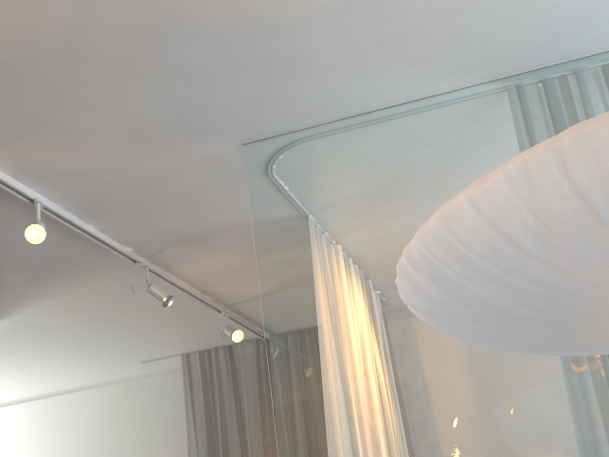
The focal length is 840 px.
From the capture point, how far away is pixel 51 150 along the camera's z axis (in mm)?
3503

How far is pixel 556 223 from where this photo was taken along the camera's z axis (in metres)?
1.38

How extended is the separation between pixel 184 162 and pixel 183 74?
0.68 m

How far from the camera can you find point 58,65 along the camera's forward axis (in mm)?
2976

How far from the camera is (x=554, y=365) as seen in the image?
2.92 m

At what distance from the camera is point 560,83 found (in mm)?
3274

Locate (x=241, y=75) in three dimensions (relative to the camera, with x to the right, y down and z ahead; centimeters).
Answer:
(-23, -56, 315)

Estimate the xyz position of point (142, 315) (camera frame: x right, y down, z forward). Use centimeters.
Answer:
(-107, 58, 564)

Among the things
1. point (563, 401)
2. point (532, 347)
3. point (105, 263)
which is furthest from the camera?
point (105, 263)

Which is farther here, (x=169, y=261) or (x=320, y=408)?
(x=169, y=261)

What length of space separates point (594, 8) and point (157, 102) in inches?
64.7

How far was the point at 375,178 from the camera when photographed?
11.1 feet

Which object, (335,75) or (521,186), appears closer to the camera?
(521,186)

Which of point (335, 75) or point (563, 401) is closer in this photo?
point (563, 401)

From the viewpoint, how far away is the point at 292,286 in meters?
3.34

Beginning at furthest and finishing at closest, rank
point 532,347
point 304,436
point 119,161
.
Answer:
point 119,161 > point 304,436 > point 532,347

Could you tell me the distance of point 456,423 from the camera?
2960 mm

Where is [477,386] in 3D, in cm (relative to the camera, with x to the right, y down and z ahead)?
(63, 57, 298)

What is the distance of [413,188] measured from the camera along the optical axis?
131 inches

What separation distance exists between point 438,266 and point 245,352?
5.01m

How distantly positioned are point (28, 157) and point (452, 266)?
243 centimetres

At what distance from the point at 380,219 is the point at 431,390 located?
2.34ft

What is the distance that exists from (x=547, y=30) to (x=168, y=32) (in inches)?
53.8
